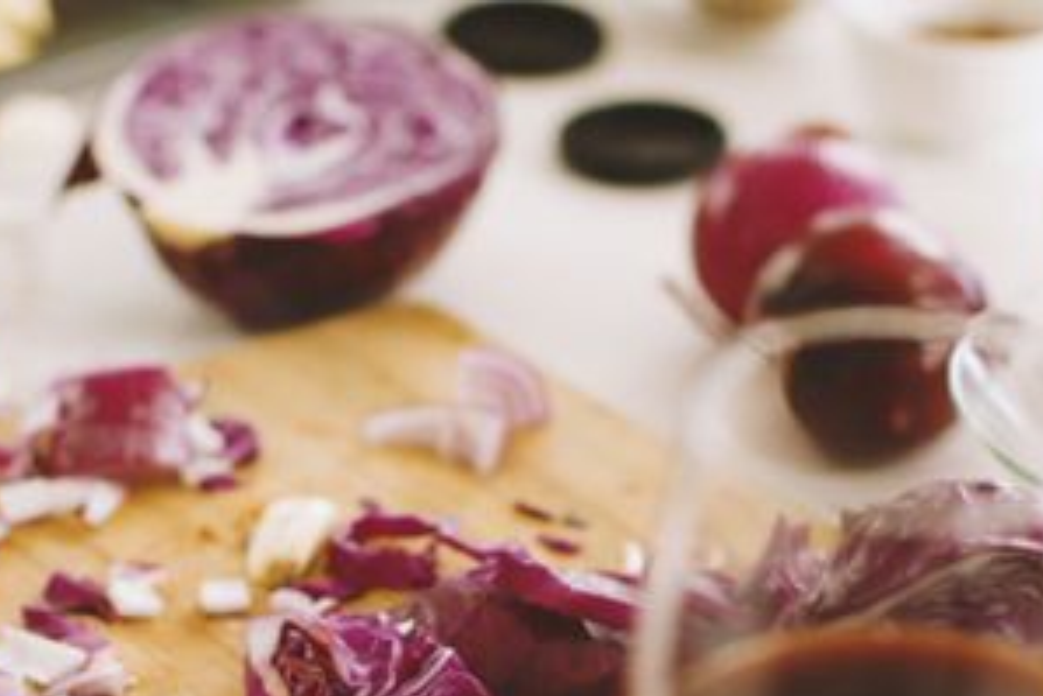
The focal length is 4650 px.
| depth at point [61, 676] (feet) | 3.7 |
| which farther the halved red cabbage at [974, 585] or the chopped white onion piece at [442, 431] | chopped white onion piece |
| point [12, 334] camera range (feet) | 4.4 |
